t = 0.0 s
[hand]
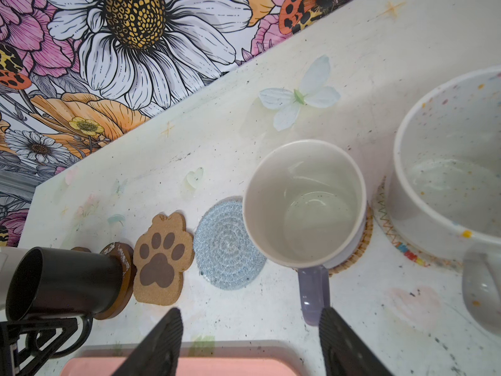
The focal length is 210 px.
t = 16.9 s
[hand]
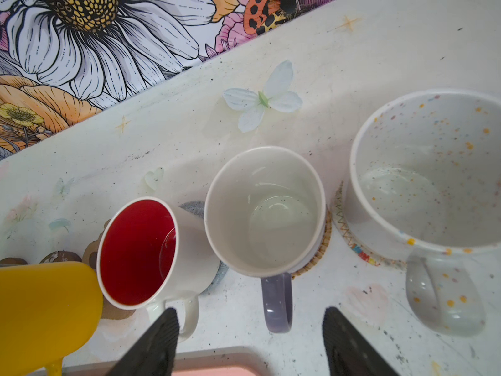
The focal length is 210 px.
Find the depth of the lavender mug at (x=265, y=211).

22.6 centimetres

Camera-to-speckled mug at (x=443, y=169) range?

16.6 centimetres

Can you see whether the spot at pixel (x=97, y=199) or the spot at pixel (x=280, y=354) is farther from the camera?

the spot at pixel (x=97, y=199)

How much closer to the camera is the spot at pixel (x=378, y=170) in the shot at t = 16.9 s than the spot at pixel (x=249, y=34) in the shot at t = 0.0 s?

15.5 centimetres

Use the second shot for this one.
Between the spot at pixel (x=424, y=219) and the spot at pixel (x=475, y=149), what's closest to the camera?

the spot at pixel (x=475, y=149)

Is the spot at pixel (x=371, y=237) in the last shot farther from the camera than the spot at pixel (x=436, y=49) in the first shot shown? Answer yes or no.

no

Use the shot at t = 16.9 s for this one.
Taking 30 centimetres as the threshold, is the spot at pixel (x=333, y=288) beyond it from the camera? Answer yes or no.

no

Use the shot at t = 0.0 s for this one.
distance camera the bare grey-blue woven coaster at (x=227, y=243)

25.9 centimetres

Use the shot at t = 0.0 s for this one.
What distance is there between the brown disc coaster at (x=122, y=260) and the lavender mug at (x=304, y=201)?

29.3 centimetres

